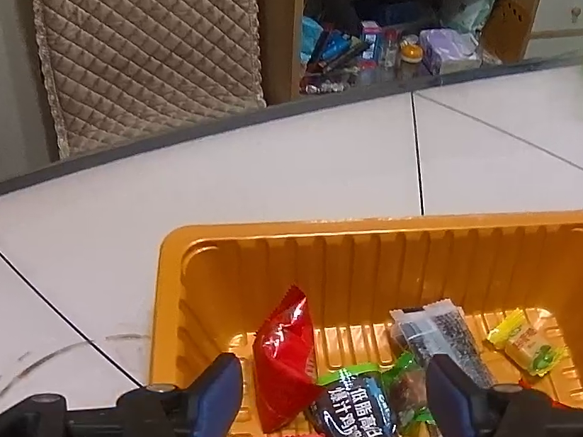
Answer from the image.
Q: From the camera's view, does putting your hand on the right side of the yellow-green candy @ <526, 346> and pushing move the yellow-green candy @ <526, 346> toward the red packet @ <285, 362>?
A) yes B) no
A: A
Q: Which half of the photo could you skip when looking for the part of the orange plastic tray @ <385, 229>, right or left?
A) right B) left
A: B
